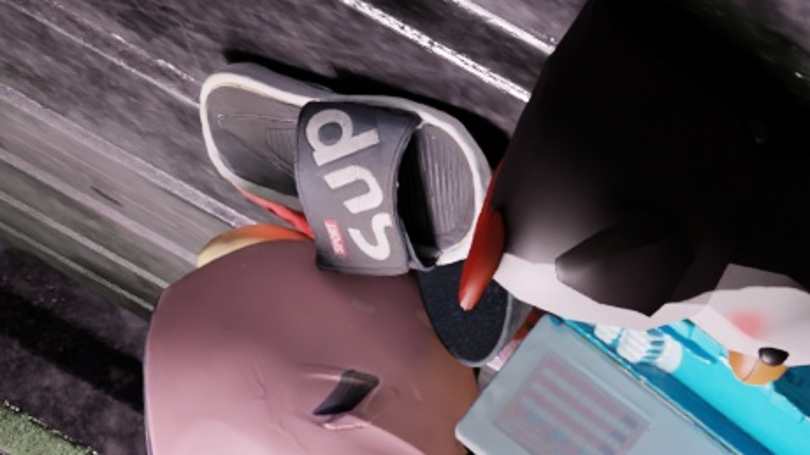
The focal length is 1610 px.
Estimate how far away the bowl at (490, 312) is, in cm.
100.2
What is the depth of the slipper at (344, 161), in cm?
98.6
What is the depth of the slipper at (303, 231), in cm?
114.7
